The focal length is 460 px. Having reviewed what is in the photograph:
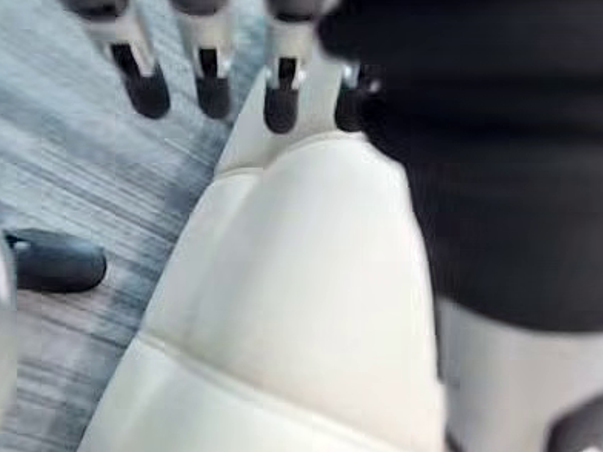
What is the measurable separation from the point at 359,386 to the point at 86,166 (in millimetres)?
420

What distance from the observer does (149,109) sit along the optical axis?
164mm

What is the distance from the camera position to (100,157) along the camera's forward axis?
535mm

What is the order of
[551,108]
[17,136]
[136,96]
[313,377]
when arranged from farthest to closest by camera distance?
[17,136]
[313,377]
[136,96]
[551,108]

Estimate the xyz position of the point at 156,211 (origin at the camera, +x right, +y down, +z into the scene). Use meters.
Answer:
(-0.184, -0.018, 0.567)

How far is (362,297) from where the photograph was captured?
0.894 ft

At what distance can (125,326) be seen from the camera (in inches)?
21.59

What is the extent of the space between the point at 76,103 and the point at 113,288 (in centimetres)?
22.3

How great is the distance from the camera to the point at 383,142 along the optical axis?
0.052 metres

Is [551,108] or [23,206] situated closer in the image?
[551,108]

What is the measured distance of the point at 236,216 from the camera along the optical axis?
0.366 m

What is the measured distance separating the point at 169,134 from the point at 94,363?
29.1 centimetres

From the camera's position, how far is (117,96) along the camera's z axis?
1.793ft

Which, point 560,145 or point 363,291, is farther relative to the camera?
point 363,291

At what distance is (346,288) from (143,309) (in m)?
0.366

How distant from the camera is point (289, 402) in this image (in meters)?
0.259

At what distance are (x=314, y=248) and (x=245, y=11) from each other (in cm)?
48.0

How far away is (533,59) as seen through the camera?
4.7 cm

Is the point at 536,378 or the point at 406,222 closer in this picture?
the point at 536,378

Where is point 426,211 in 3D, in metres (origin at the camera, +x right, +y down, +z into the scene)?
(0.014, -0.002, 0.052)

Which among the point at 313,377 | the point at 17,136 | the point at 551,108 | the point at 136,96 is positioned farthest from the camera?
the point at 17,136

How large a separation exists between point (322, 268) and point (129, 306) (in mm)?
359

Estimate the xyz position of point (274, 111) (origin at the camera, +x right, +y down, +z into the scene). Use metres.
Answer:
(-0.011, -0.046, 0.182)
